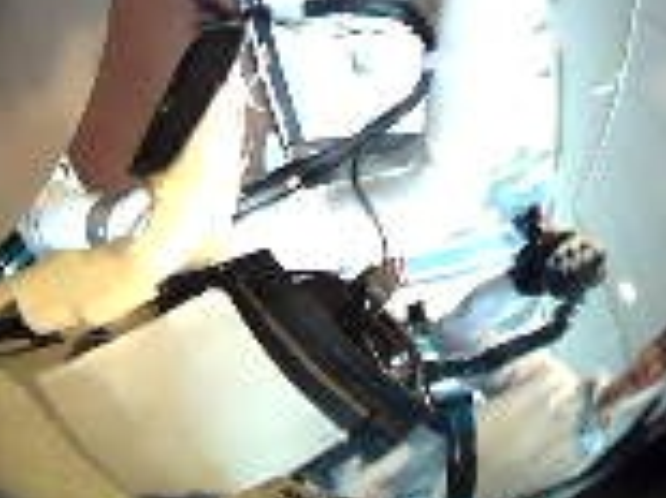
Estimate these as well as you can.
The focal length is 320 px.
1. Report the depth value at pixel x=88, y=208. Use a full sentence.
The z-distance from the camera to pixel x=88, y=208 is 39.2 cm.
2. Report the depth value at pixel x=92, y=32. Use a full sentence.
The z-distance from the camera to pixel x=92, y=32 is 35.3 cm.
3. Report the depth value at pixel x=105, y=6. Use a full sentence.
The z-distance from the camera to pixel x=105, y=6 is 35.8 cm.
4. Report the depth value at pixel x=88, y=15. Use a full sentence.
The z-distance from the camera to pixel x=88, y=15 is 33.3 cm.
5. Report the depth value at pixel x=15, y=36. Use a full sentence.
The z-distance from the camera to pixel x=15, y=36 is 24.2 cm.
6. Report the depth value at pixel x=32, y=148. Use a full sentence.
The z-distance from the camera to pixel x=32, y=148 is 32.7 cm.
